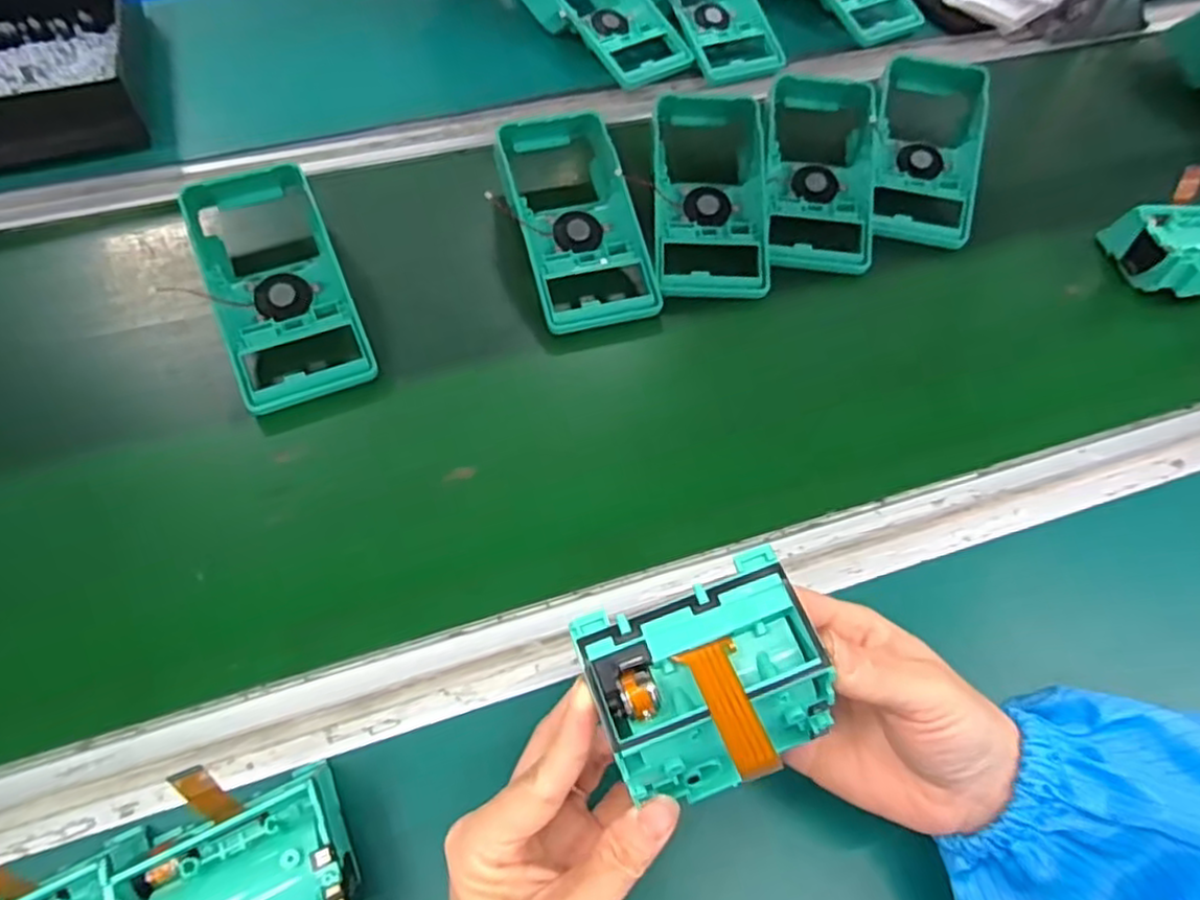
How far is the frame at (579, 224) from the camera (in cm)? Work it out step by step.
Edge pixels: (542, 119), (610, 327)
True size ≈ 15.7 cm
Size in the image = √((610 − 542)² + (327 − 119)²) = 219 px
Focal length ≈ 710 px
Distance from the camera = focal length × true size / size in the image = 710 × 15.7 / 219 = 50.9 cm
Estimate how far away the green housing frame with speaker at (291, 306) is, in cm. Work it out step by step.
Edge pixels: (235, 175), (316, 399)
True size ≈ 15.6 cm
Size in the image = √((316 − 235)² + (399 − 175)²) = 238 px
Distance from the camera = focal length × true size / size in the image = 710 × 15.6 / 238 = 46.5 cm
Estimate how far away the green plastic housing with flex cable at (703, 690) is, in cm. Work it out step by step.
Edge pixels: (601, 725), (819, 637)
True size ≈ 8.0 cm
Size in the image = √((819 − 601)² + (725 − 637)²) = 235 px
Distance from the camera = focal length × true size / size in the image = 710 × 8.0 / 235 = 24.2 cm
